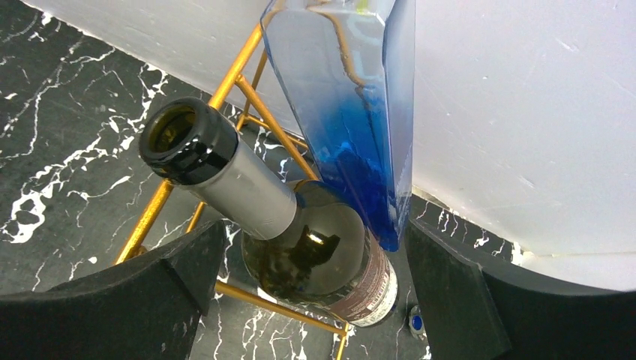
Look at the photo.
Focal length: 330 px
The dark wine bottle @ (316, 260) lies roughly 2.3 cm from the fingertips.
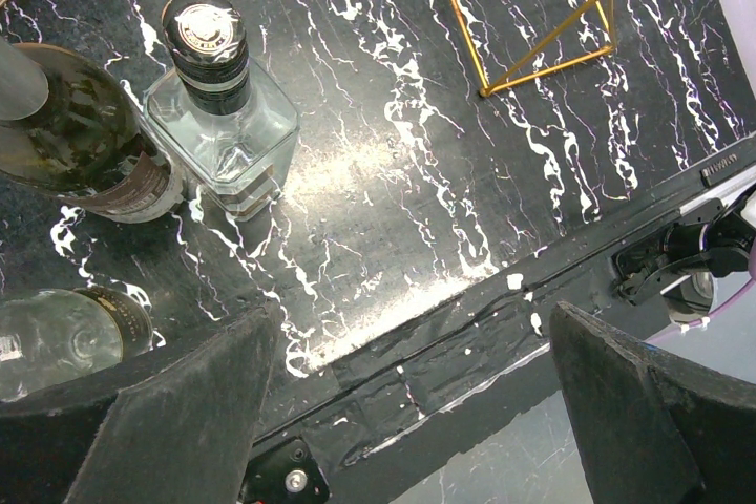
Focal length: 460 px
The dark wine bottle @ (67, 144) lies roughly 19.5 cm from the fingertips.
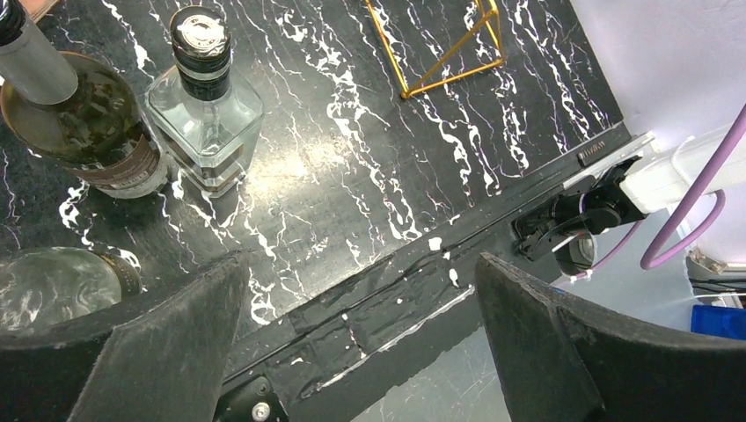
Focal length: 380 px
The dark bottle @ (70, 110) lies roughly 20.6 cm from the fingertips.
